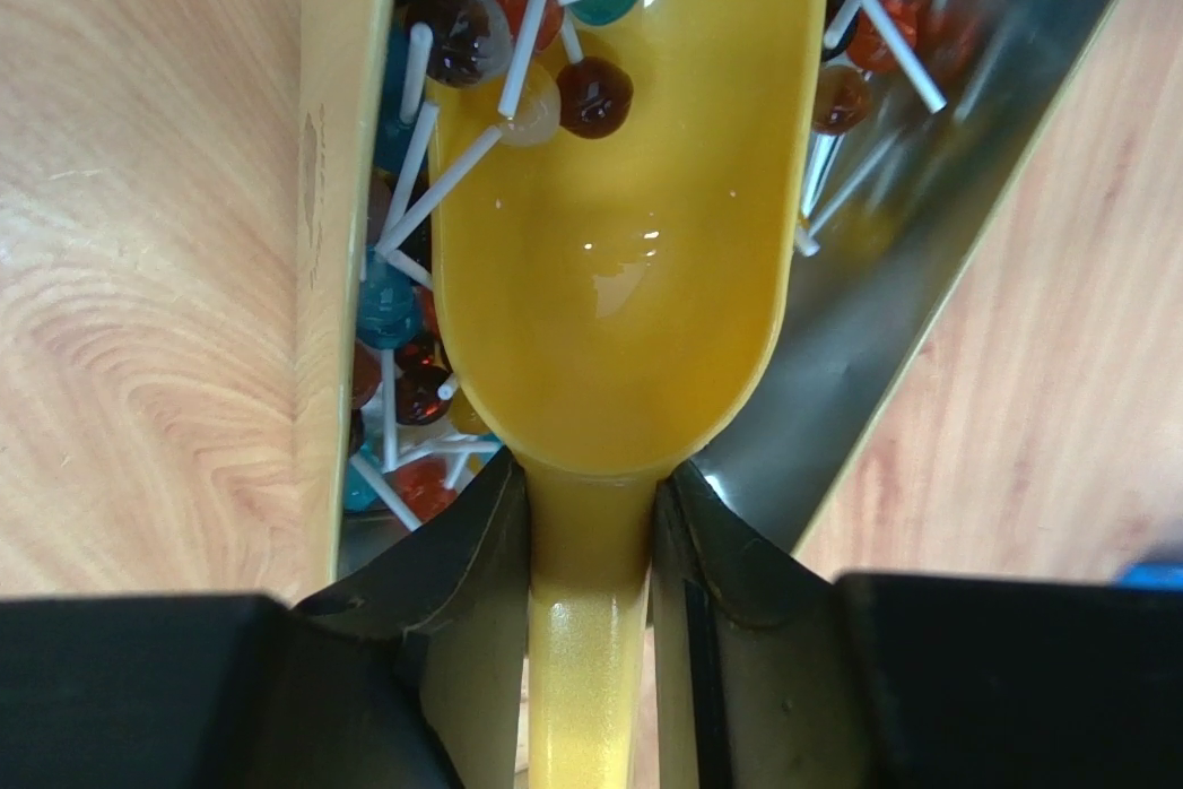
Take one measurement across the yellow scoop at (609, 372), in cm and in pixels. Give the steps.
Physical size ≈ 4.9 cm
Opposite edges: (446, 349), (749, 392)
Size in pixels = √((749 − 446)² + (392 − 349)²) = 306 px
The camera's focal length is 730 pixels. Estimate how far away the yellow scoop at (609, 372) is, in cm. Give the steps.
Distance from the camera = focal length × physical size ÷ size in pixels = 730 × 4.9 ÷ 306 = 11.7 cm
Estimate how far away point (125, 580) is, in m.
0.17
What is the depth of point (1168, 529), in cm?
43.6
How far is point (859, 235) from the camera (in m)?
0.20
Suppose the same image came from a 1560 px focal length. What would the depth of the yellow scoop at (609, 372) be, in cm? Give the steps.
Distance from the camera = focal length × physical size ÷ size in pixels = 1560 × 4.9 ÷ 306 = 25.0 cm
